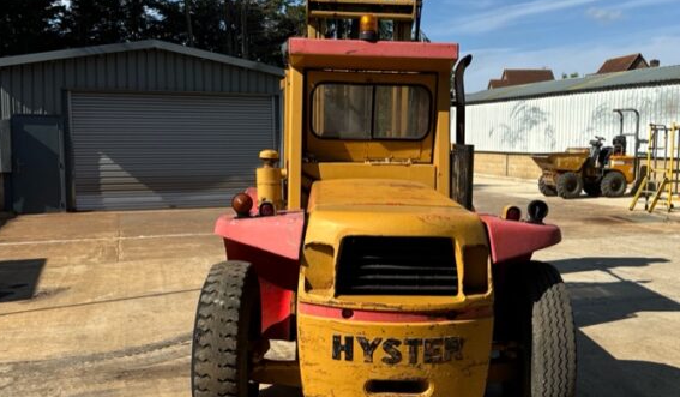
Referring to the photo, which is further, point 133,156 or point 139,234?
point 133,156

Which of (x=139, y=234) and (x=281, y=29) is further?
(x=281, y=29)

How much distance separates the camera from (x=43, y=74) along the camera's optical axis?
50.3 ft

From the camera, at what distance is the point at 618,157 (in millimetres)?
19943

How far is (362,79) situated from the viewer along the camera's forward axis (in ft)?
15.8

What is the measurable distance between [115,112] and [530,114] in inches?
813

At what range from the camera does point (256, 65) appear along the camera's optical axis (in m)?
16.6

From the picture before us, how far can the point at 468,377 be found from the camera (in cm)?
336

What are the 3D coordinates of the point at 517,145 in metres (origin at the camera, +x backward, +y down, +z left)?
(-31.46, -2.62, -8.81)

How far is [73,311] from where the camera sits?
7.05 meters

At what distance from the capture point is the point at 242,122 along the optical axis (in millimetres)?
16958

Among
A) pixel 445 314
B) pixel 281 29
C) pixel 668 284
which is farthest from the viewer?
pixel 281 29

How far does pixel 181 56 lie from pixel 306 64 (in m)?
12.3

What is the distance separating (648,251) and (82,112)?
42.2 ft

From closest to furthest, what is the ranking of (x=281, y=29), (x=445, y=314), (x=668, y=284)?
(x=445, y=314), (x=668, y=284), (x=281, y=29)

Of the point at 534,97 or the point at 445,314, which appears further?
the point at 534,97

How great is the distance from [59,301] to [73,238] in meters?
4.79

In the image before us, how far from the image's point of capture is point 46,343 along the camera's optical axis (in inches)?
234

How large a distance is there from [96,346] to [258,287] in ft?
8.46

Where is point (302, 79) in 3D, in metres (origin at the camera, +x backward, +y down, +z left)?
(-4.75, -0.88, 0.27)

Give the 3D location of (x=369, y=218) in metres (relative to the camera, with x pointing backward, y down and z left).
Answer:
(-3.43, 0.11, -0.16)

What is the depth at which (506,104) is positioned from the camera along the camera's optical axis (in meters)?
32.7

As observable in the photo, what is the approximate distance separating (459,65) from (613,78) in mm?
25287
